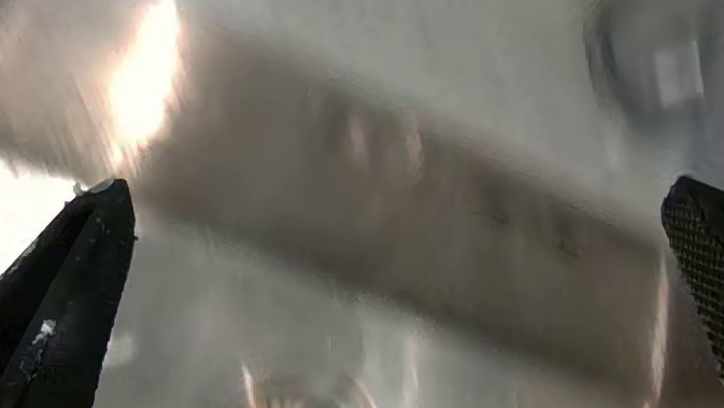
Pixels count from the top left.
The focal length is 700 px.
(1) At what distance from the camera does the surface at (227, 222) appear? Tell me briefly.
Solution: Approximately 36.5 cm.
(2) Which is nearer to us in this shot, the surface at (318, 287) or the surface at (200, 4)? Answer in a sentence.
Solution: Pretty sure it's the surface at (200, 4).
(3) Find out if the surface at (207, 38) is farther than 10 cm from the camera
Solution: Yes.
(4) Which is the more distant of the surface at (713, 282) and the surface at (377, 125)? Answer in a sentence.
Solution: The farther one is the surface at (377, 125).
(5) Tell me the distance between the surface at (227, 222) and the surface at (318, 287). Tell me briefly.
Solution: Best guess: 7.5 cm.
